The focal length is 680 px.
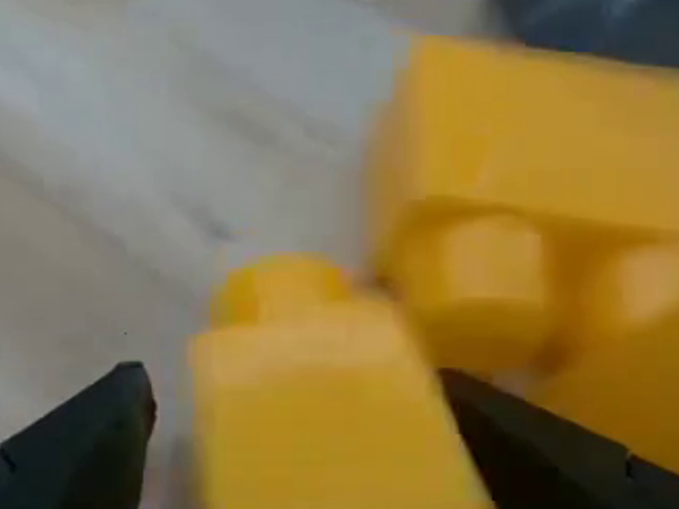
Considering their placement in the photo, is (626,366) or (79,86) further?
(79,86)

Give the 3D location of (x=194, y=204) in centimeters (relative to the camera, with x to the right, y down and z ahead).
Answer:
(-3.2, -1.1, 14.5)

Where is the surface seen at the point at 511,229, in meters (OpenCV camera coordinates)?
(0.029, -0.004, 0.122)

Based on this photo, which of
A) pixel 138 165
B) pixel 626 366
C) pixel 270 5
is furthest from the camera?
pixel 270 5

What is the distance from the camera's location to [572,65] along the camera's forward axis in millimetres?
146

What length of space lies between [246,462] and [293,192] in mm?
84

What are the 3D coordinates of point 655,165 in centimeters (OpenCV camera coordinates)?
(5.7, -1.6, 13.7)

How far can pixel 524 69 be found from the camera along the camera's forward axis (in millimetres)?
142

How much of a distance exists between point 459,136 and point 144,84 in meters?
0.076

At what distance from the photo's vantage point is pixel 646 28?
19.6cm

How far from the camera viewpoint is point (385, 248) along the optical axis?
13.2cm

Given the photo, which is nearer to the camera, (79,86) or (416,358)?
(416,358)

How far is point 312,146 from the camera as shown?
16.0 centimetres

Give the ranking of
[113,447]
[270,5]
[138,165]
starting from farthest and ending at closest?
[270,5], [138,165], [113,447]

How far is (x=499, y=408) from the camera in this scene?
0.093 metres

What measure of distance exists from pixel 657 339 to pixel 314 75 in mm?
100

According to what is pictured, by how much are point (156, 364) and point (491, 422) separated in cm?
6.5

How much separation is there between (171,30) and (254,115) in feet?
0.109

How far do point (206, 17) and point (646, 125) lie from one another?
4.10 inches

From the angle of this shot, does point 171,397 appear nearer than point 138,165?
Yes

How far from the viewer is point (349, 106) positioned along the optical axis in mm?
169

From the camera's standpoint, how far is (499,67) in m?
0.141

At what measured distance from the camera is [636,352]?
111mm
